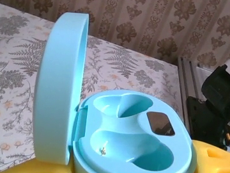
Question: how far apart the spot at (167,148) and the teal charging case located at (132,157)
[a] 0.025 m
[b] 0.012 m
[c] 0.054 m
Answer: [b] 0.012 m

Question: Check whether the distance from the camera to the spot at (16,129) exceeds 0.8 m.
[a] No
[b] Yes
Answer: [a] No

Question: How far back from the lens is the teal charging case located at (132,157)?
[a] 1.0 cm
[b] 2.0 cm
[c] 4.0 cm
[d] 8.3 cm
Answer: [d] 8.3 cm

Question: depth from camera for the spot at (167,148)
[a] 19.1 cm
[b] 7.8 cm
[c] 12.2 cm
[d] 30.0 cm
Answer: [b] 7.8 cm

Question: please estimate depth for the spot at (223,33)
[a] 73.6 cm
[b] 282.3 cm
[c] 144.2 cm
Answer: [a] 73.6 cm

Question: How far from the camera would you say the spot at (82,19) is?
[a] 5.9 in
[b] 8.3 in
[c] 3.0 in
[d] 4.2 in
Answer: [c] 3.0 in

